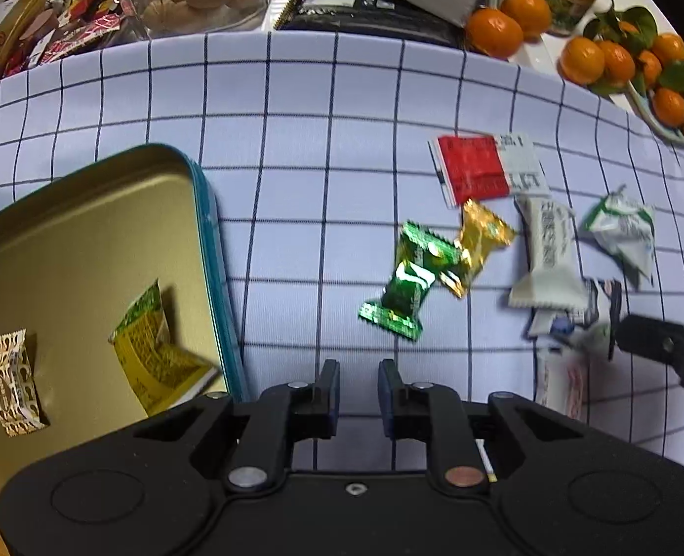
Depth of point 77,329 from the viewer? (in millimeters)
About 190 mm.
depth from camera for point 138,362
(in millimeters)
About 159 mm.
Say the depth of point 118,393. (in millimeters)
About 182 mm.
Along the viewing direction, how far away is point 513,219? (in millimeters)
About 209 mm.
Tell me the distance from the viewpoint to point 292,318. (in millimeters)
About 196 mm.
Now find how far point 138,362 is from point 118,393. (in millimeters)
About 47 mm.
